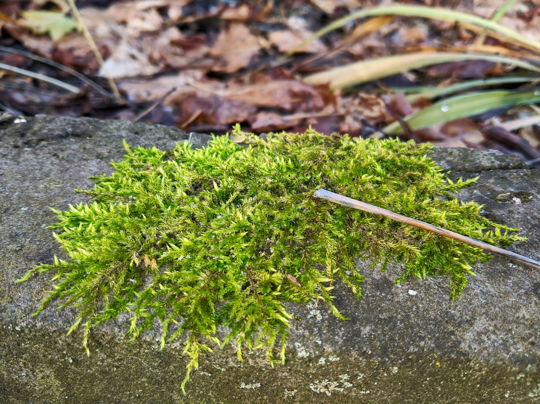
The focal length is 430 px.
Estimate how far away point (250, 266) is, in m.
0.127
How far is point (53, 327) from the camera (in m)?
0.129
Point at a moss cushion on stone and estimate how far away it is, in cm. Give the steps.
Pixel: (255, 235)
Endpoints: (25, 277), (478, 205)
Size in the image = √((478 - 25)² + (277 - 205)²) = 459 px
Real size ≈ 14.5 cm
Depth = focal length × real size / size in the image = 430 × 14.5 / 459 = 13.6 cm
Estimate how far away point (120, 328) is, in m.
0.128
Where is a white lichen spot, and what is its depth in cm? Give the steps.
Pixel: (325, 386)
Endpoints: (309, 385), (342, 388)
Size in the image = √((342 - 309)² + (388 - 385)²) = 33 px
Real size ≈ 1.0 cm
Depth = focal length × real size / size in the image = 430 × 1.0 / 33 = 13.0 cm
